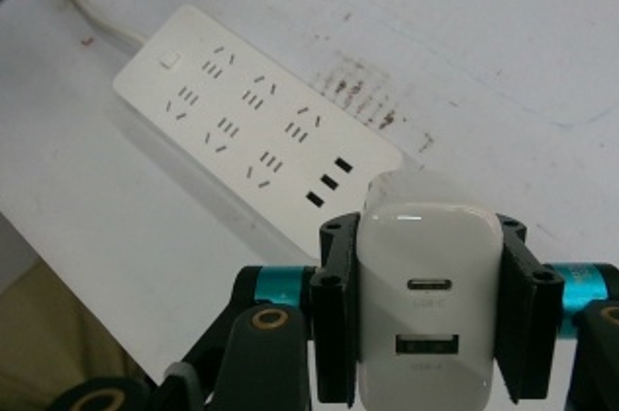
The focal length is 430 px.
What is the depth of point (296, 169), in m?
0.27
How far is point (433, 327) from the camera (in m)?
0.09
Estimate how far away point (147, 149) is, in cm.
32.6
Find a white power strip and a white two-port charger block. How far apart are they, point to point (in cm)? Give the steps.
White power strip: pixel (275, 139), depth ~ 27.9 cm
White two-port charger block: pixel (429, 237), depth ~ 8.7 cm
Offset across the image ~ 9.5 cm
Depth offset = 27.9 - 8.7 = 19.2 cm
Distance = sqrt(offset across the image**2 + depth offset**2) = sqrt(9.5**2 + 19.2**2) = 21.4 cm
